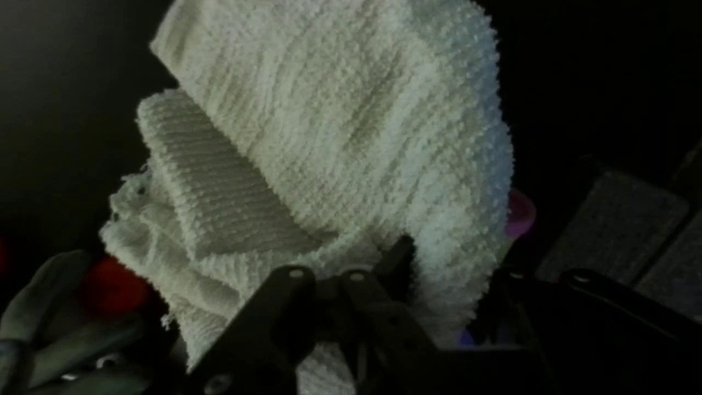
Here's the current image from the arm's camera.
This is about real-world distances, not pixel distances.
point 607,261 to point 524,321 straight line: 16.6 centimetres
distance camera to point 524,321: 10.0 centimetres
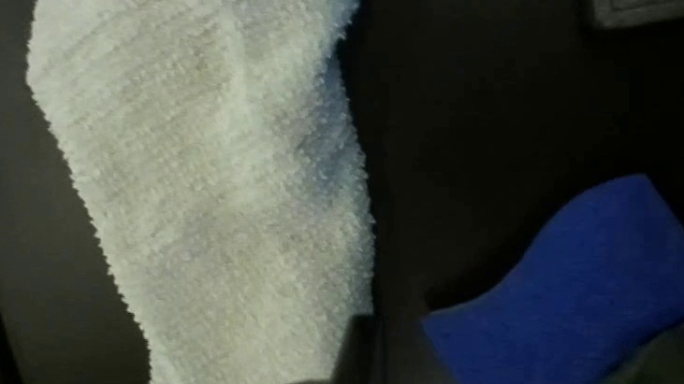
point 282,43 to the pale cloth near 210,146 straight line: 4.9 centimetres
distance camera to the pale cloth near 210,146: 27.3 centimetres
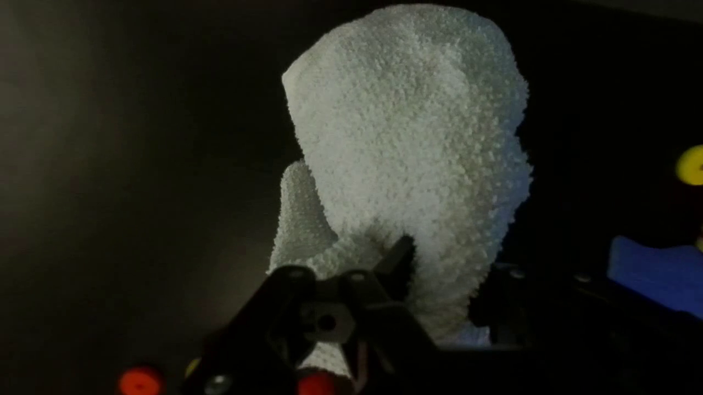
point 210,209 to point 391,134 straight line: 23.0 centimetres
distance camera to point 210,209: 33.9 centimetres
